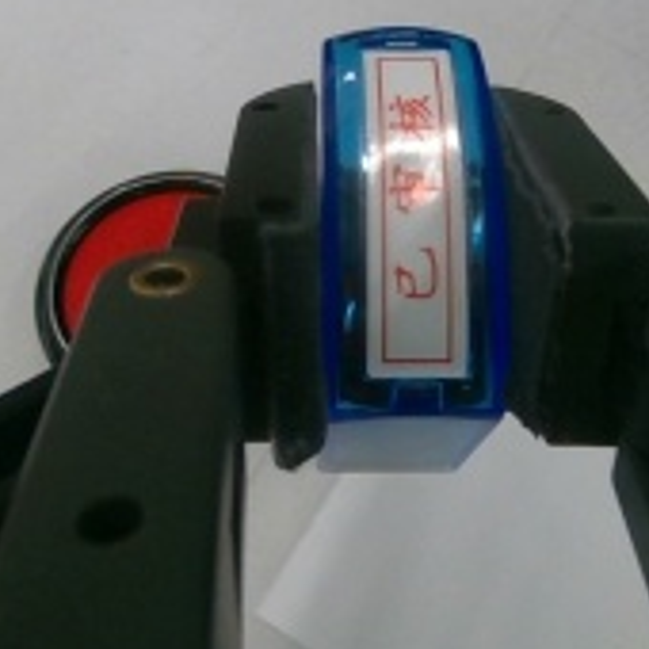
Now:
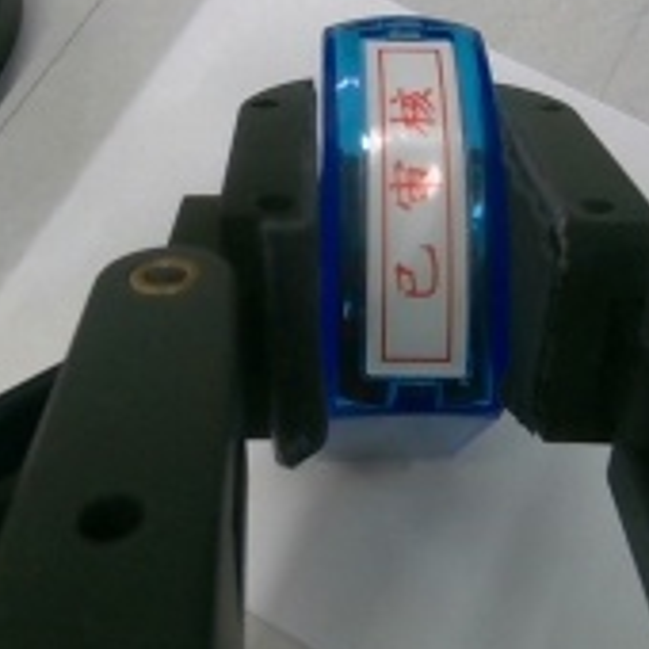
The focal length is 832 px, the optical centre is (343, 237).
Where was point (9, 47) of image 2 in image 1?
hidden
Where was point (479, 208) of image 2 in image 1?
moved
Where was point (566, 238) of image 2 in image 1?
on the gripper
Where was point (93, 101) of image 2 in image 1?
hidden
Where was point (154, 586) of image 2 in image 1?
on the gripper
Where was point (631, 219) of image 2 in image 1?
on the gripper
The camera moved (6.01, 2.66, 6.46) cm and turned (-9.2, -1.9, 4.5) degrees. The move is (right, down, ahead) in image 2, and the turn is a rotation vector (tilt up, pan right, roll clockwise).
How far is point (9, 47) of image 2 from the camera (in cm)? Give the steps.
Same point in image 1: hidden, so can't triangulate
Depth by eye ≈ 15.1 cm
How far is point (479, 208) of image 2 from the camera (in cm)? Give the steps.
Same point in image 1: it moved, so can't triangulate
Depth by eye ≈ 9.8 cm
